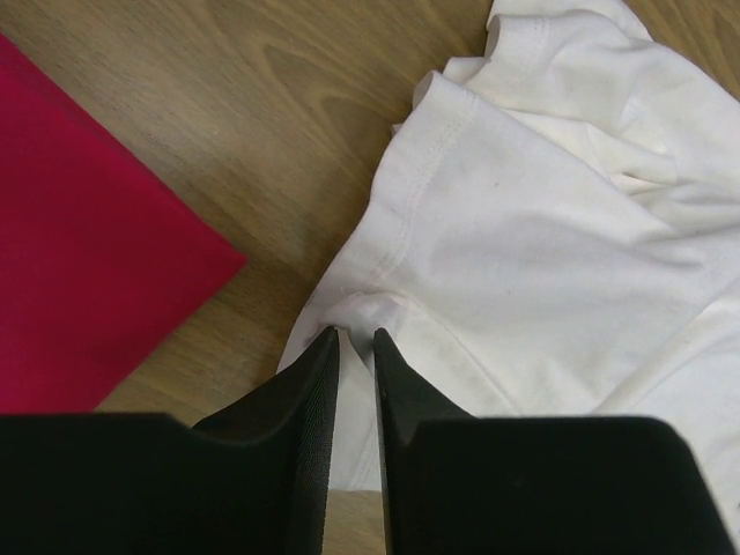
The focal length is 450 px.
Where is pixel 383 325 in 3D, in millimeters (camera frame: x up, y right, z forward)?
(-16, 4, 172)

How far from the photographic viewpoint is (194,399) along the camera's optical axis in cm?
18.3

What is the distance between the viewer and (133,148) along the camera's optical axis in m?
0.158

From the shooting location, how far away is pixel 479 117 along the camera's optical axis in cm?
16.8

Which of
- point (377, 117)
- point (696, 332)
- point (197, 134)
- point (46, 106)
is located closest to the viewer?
point (46, 106)

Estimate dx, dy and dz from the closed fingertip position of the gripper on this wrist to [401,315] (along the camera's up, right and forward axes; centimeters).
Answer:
(0.6, 1.8, 3.4)

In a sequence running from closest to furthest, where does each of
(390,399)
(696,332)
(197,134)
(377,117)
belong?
(390,399), (197,134), (377,117), (696,332)

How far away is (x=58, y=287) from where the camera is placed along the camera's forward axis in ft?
0.491

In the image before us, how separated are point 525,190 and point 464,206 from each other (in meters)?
0.028

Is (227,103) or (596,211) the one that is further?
(596,211)

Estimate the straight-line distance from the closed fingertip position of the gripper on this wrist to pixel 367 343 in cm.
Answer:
2.1

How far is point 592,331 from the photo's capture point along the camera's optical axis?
208mm

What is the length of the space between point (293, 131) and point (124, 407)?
0.412ft

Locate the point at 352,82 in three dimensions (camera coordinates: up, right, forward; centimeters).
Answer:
(8.0, -0.8, 17.9)

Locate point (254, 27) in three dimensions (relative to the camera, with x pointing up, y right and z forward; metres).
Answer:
(0.093, -0.043, 0.164)

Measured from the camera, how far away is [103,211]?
148mm

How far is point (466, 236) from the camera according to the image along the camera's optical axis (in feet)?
0.600

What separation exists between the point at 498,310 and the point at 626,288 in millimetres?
56

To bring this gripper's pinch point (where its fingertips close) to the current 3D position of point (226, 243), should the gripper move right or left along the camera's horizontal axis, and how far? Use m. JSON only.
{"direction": "left", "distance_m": 0.046}

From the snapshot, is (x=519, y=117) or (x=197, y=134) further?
(x=519, y=117)

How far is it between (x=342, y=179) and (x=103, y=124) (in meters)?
0.087

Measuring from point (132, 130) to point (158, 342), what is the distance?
78 mm

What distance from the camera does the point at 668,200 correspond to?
0.744 feet

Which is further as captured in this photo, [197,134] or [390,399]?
[197,134]

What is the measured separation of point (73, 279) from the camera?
0.150m

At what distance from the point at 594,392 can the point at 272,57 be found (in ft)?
0.692

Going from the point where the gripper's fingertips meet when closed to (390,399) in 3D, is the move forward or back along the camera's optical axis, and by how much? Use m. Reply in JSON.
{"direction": "back", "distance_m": 0.061}
